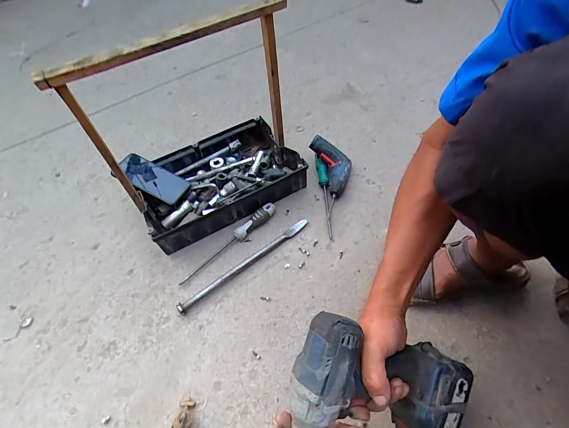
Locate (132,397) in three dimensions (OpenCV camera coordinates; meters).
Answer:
(-0.251, 0.302, 0.513)

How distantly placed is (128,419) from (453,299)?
0.586m

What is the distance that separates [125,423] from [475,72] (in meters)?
0.664

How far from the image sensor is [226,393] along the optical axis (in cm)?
50.8

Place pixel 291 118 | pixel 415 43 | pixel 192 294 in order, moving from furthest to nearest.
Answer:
1. pixel 415 43
2. pixel 291 118
3. pixel 192 294

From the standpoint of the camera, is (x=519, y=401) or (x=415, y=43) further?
(x=415, y=43)

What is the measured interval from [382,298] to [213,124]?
2.160ft

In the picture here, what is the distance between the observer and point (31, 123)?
2.977 feet

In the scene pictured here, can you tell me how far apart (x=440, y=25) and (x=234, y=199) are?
38.92 inches

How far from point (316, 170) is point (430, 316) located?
15.99 inches

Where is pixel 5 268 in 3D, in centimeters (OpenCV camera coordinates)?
(-59.0, 11.5, 65.7)

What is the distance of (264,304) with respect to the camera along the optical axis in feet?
1.942

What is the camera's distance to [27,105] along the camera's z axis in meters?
0.915

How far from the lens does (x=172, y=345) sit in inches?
21.95

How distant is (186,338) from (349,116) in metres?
0.668

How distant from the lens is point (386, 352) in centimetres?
34.5

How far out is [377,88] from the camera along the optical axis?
34.62 inches

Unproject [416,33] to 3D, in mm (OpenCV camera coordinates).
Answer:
(446, -608, 1044)

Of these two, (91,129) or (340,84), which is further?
(340,84)

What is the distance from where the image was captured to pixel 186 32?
43.2 cm

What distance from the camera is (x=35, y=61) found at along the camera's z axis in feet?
3.279

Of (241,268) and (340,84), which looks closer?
(241,268)

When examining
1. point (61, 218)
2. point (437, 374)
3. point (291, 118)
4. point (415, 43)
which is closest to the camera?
point (437, 374)
